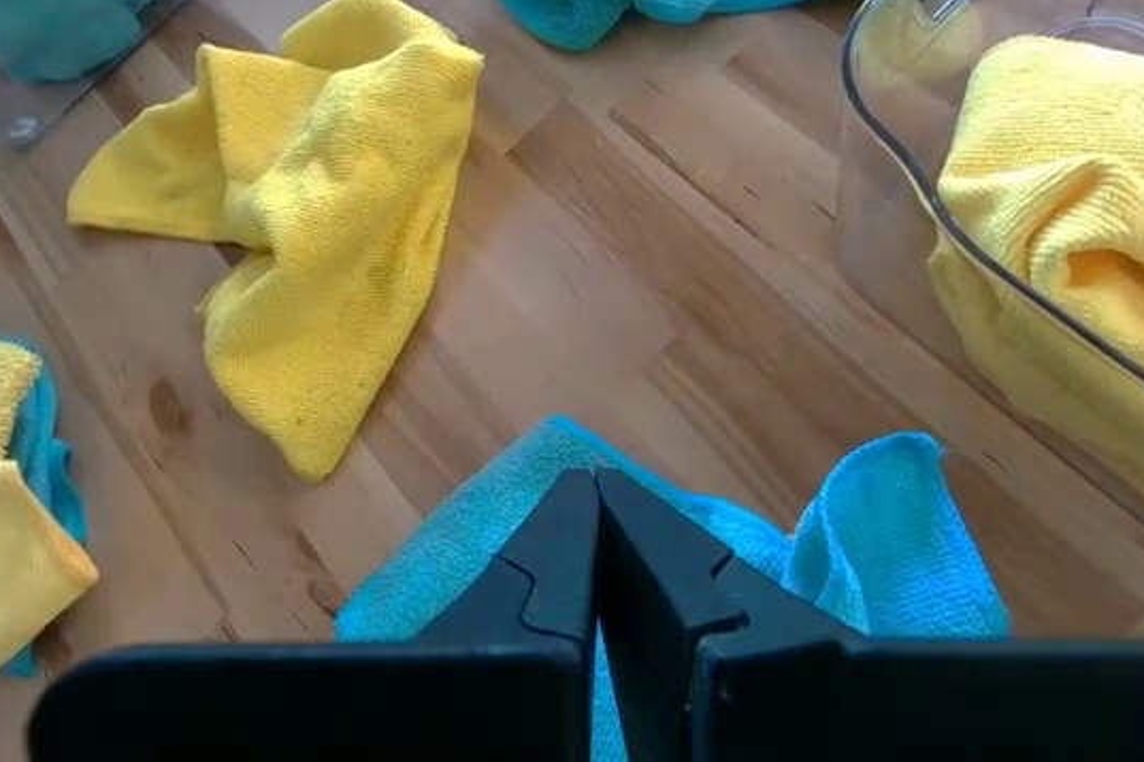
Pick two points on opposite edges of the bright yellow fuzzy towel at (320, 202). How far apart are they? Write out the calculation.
Actual size ~ 15.7 cm
Opposite edges: (207, 318), (470, 50)
Apparent size = sqrt((470 - 207)**2 + (318 - 50)**2) = 375 px
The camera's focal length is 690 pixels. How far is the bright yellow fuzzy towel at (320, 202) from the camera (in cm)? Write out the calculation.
Distance = focal length * actual size / apparent size = 690 * 15.7 / 375 = 28.9 cm
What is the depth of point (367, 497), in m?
0.29
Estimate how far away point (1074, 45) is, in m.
0.23
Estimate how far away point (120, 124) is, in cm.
38.8
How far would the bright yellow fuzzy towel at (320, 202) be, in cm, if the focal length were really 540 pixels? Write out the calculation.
Distance = focal length * actual size / apparent size = 540 * 15.7 / 375 = 22.6 cm
